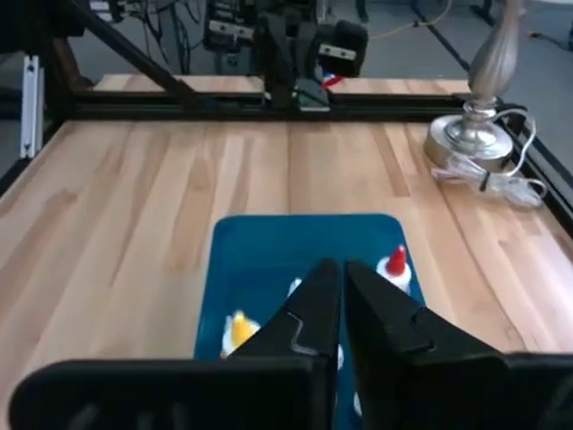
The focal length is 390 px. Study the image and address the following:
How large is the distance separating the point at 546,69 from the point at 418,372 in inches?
157.30

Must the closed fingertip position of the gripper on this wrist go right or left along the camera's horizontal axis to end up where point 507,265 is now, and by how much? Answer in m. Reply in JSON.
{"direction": "right", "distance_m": 0.238}

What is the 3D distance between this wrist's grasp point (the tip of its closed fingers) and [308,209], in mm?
395

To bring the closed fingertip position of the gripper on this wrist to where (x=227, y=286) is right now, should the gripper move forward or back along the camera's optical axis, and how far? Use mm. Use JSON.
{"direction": "forward", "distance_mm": 295}

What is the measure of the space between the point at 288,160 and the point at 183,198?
16.4cm

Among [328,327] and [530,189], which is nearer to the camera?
[328,327]

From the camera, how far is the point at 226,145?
24.16 inches

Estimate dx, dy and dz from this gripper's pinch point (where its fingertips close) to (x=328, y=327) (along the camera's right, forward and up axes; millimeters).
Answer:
(-10, -42, -1)

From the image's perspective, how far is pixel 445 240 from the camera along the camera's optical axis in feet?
1.504

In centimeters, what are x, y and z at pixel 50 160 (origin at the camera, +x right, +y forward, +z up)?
(-34.3, 58.3, 7.9)

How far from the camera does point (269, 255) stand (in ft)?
1.398

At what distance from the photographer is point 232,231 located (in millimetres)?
402

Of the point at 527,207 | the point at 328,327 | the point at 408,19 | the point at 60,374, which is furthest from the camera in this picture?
the point at 408,19

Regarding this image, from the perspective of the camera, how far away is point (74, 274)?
1.398 feet

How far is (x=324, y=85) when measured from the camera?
2.244 ft

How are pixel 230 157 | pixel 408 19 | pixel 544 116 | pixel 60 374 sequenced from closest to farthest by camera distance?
1. pixel 60 374
2. pixel 230 157
3. pixel 544 116
4. pixel 408 19

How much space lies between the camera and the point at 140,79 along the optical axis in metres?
0.763

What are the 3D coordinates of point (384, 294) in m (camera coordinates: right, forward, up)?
(0.021, 0.080, -0.017)

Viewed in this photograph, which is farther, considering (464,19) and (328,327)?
(464,19)

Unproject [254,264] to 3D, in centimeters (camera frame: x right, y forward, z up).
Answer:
(-3.4, 42.8, -5.4)

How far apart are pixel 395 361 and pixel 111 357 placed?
35.6 cm

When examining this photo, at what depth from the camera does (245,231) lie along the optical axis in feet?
1.327

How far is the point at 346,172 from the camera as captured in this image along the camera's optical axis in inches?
22.15

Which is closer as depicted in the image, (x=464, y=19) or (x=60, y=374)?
(x=60, y=374)

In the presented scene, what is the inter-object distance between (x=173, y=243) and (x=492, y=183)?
0.417 meters

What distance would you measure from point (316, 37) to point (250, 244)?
24.4cm

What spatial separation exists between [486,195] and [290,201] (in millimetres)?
272
